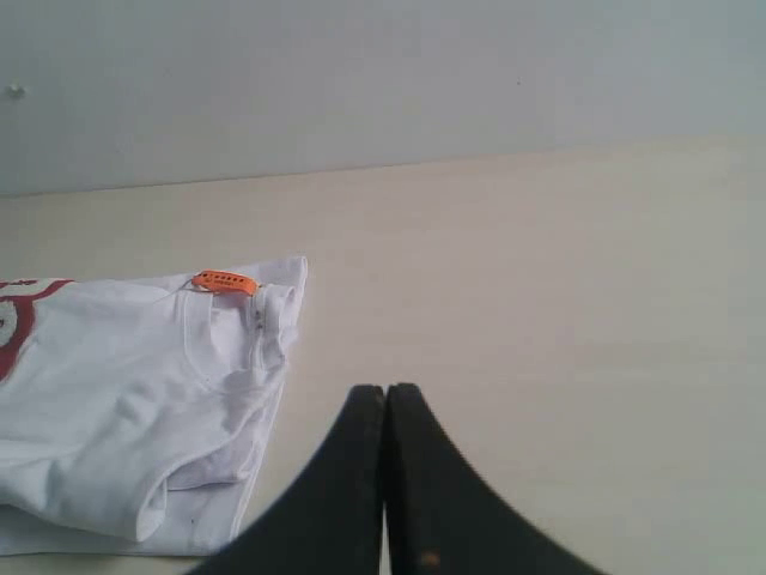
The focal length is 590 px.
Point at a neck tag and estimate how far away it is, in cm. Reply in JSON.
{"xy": [224, 284], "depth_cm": 44.9}
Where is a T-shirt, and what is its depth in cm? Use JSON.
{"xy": [133, 397], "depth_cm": 37.1}
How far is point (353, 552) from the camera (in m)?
0.06
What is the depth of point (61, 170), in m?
0.71
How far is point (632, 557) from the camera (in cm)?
27.5
